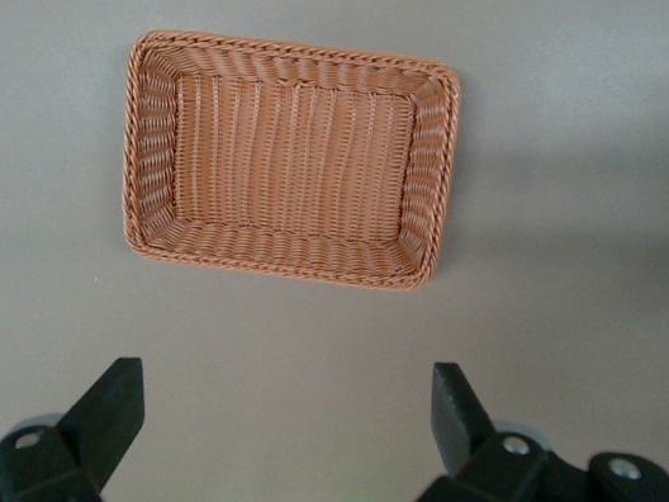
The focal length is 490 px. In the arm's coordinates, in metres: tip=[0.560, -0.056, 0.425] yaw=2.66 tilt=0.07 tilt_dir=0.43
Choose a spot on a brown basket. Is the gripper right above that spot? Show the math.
Brown basket: pixel (283, 159)
Spot straight below the gripper: (326, 203)
Gap right in the picture ~ -0.050 m
Gap up in the picture ~ 0.054 m
Picture right, in the arm's axes = (cos(yaw), sin(yaw)) = (cos(2.66), sin(2.66)) = (-0.886, 0.463)
Picture up, in the arm's axes = (-sin(yaw), cos(yaw)) = (-0.463, -0.886)
Move = gap right * picture right + gap up * picture up = -0.050 * (-0.886, 0.463) + 0.054 * (-0.463, -0.886) = (0.019, -0.071) m
Goal = tip + move = (0.560, -0.056) + (0.019, -0.071) = (0.579, -0.127) m
Distance to move = sqrt(0.019**2 + (-0.071)**2) = 0.073 m
Lined up (within 0.02 m)? 0.073 >= 0.02, so no
